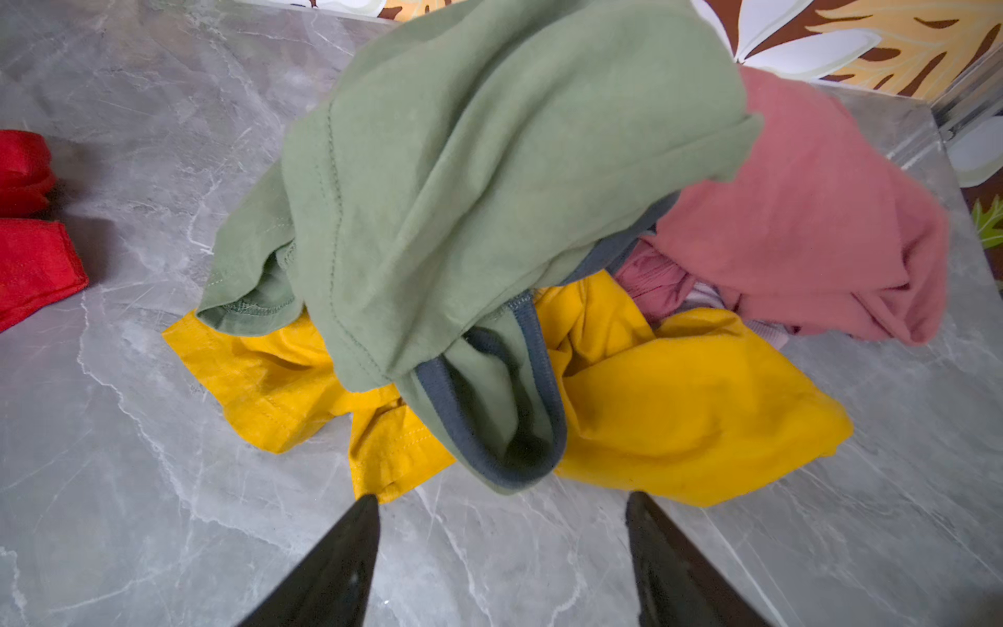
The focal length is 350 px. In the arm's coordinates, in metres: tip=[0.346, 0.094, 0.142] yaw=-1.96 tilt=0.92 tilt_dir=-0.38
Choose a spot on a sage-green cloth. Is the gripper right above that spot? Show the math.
Sage-green cloth: pixel (503, 131)
Where the gripper would land: (497, 502)
Gap right in the image: about 0.003 m
Gap up in the image: about 0.112 m
Image right, in the arm's axes = (cos(yaw), sin(yaw)) = (cos(-1.96), sin(-1.96)) = (-0.379, -0.925)
Image up, in the arm's axes = (-sin(yaw), cos(yaw)) = (0.925, -0.379)
Move = gap right * image right + gap up * image up = 0.003 * (-0.379, -0.925) + 0.112 * (0.925, -0.379) = (0.102, -0.045) m
New position = tip + move = (0.346, 0.094) + (0.102, -0.045) = (0.448, 0.049) m
Distance to move = sqrt(0.102^2 + (-0.045)^2) = 0.111 m
Lined up (within 0.02 m)? 0.111 >= 0.02, so no
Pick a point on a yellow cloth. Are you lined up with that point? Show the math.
Yellow cloth: pixel (698, 416)
Where the gripper would land: (497, 502)
Gap right in the image: about 0.098 m
Gap up in the image: about 0.036 m
Image right, in the arm's axes = (cos(yaw), sin(yaw)) = (cos(-1.96), sin(-1.96)) = (-0.379, -0.925)
Image up, in the arm's axes = (-sin(yaw), cos(yaw)) = (0.925, -0.379)
Move = gap right * image right + gap up * image up = 0.098 * (-0.379, -0.925) + 0.036 * (0.925, -0.379) = (-0.004, -0.104) m
New position = tip + move = (0.346, 0.094) + (-0.004, -0.104) = (0.342, -0.010) m
Distance to move = sqrt((-0.004)^2 + (-0.104)^2) = 0.104 m
Lined up (within 0.02 m)? 0.104 >= 0.02, so no
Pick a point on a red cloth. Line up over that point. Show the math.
Red cloth: pixel (816, 240)
Where the gripper would land: (497, 502)
Gap right in the image: about 0.195 m
Gap up in the image: about 0.133 m
Image right, in the arm's axes = (cos(yaw), sin(yaw)) = (cos(-1.96), sin(-1.96)) = (-0.379, -0.925)
Image up, in the arm's axes = (-sin(yaw), cos(yaw)) = (0.925, -0.379)
Move = gap right * image right + gap up * image up = 0.195 * (-0.379, -0.925) + 0.133 * (0.925, -0.379) = (0.049, -0.231) m
New position = tip + move = (0.346, 0.094) + (0.049, -0.231) = (0.395, -0.137) m
Distance to move = sqrt(0.049^2 + (-0.231)^2) = 0.236 m
Already lined up (within 0.02 m)? 0.236 >= 0.02, so no
